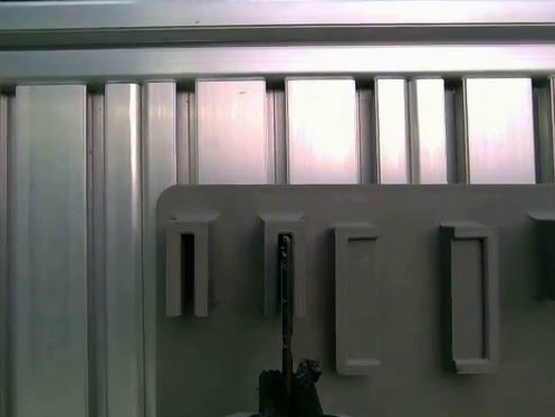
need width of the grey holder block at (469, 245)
It's about 0.021m across.
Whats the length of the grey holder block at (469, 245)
Maybe 0.059m.
